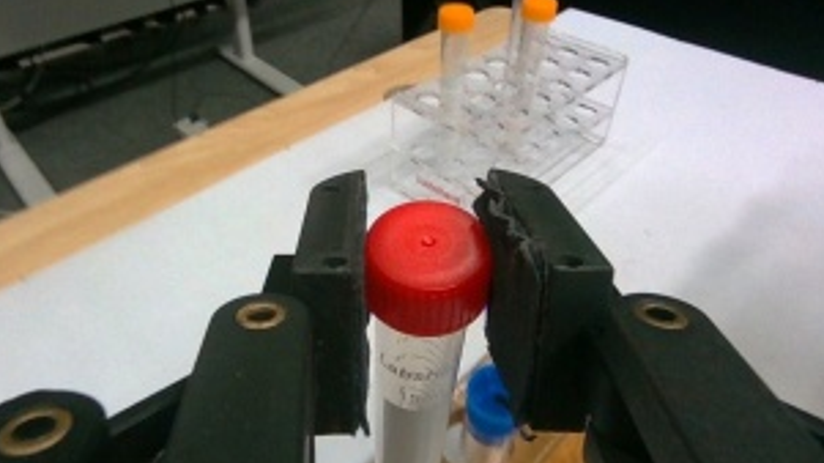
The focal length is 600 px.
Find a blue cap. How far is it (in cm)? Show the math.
Pixel: (488, 401)
Edges: (480, 369), (494, 442)
Apparent size = √((494 − 480)² + (442 − 369)²) = 74 px
True size ≈ 1.9 cm
Depth = focal length × true size / apparent size = 600 × 1.9 / 74 = 15.4 cm
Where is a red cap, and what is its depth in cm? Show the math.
Pixel: (428, 250)
Edges: (428, 201), (428, 335)
Apparent size = 335 − 201 = 134 px
True size ≈ 2.1 cm
Depth = focal length × true size / apparent size = 600 × 2.1 / 134 = 9.4 cm
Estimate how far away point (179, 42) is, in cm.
213.0
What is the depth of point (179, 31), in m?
2.200
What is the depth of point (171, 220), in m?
0.398
